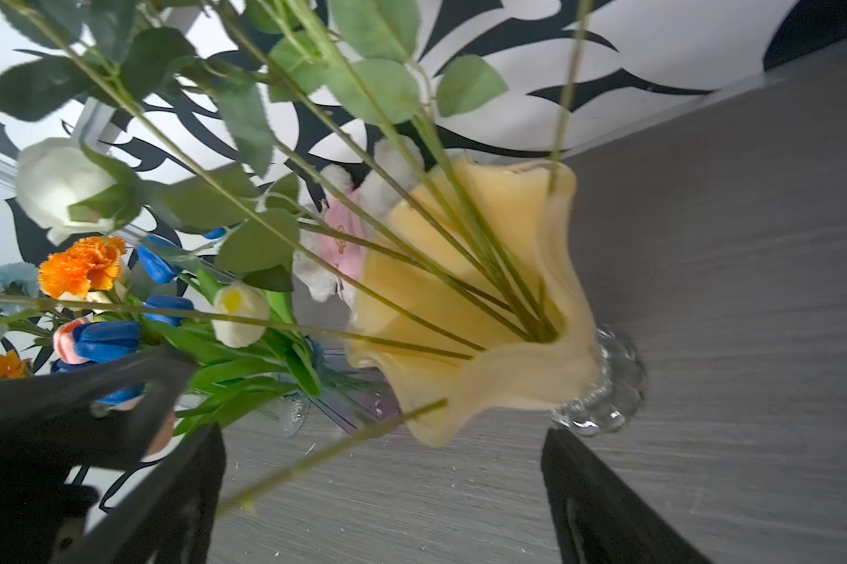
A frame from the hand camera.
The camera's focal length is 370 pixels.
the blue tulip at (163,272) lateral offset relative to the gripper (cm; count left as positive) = 21
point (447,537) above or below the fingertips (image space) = below
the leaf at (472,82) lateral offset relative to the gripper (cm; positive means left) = -4
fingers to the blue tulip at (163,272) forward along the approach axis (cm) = 22
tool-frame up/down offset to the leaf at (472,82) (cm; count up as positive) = 6
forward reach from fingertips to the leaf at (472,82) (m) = 0.17
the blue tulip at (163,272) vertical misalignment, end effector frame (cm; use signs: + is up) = -9
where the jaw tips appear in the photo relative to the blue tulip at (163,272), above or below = below
